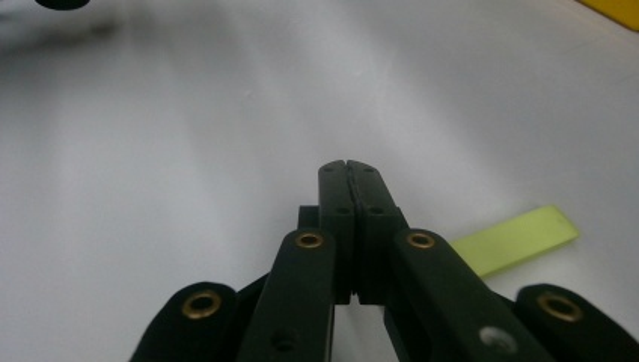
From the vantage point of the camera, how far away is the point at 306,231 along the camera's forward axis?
0.074 metres

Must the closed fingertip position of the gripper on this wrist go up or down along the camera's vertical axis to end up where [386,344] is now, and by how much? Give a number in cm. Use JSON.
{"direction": "down", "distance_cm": 4.3}

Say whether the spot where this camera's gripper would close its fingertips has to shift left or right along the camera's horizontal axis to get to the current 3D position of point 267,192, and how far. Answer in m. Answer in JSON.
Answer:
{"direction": "left", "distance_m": 0.029}

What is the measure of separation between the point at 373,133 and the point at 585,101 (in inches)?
4.14

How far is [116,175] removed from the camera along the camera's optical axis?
0.439 ft

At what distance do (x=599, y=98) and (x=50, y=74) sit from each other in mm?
274

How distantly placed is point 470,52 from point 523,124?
2.11 inches

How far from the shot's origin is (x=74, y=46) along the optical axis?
0.182m

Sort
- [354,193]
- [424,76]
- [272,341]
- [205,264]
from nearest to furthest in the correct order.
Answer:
[272,341] < [354,193] < [205,264] < [424,76]

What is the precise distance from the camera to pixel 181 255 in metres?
0.115

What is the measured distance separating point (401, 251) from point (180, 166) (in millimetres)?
103

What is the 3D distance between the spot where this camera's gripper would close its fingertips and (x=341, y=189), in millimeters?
22

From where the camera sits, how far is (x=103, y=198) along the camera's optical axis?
0.419 feet

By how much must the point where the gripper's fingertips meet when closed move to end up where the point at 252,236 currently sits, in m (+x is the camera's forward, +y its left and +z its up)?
(0.007, 0.033, -0.014)

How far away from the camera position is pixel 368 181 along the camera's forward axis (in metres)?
0.093

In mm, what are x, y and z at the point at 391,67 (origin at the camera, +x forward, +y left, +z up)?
(170, -38, 59)

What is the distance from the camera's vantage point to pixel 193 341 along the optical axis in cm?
5.0

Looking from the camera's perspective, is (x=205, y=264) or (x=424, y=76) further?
(x=424, y=76)

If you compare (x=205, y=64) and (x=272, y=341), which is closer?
(x=272, y=341)

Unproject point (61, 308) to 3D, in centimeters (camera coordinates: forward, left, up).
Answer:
(10.5, 8.3, -4.1)

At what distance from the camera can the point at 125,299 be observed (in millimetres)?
107

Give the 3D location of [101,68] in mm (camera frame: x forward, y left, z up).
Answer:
(171, 114, 59)

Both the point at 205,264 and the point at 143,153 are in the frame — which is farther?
the point at 143,153

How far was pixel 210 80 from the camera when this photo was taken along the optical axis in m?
0.165

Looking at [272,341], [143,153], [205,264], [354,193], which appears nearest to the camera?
[272,341]

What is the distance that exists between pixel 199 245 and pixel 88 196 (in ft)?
0.171

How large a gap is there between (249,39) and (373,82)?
75mm
